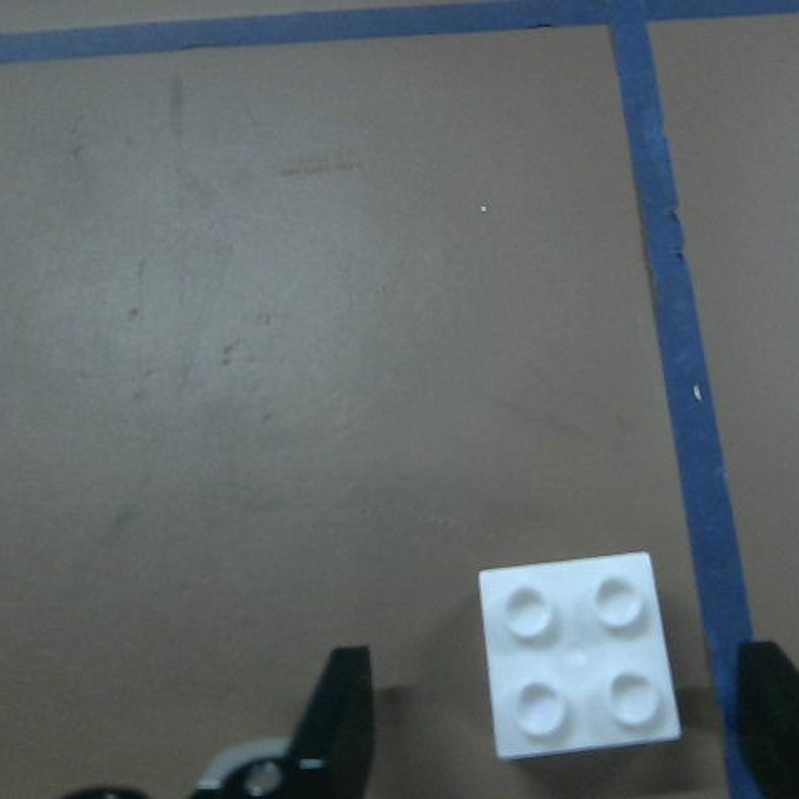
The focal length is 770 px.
* **width (the block):** 3.1 cm.
* **camera depth of the block:** 13.5 cm.
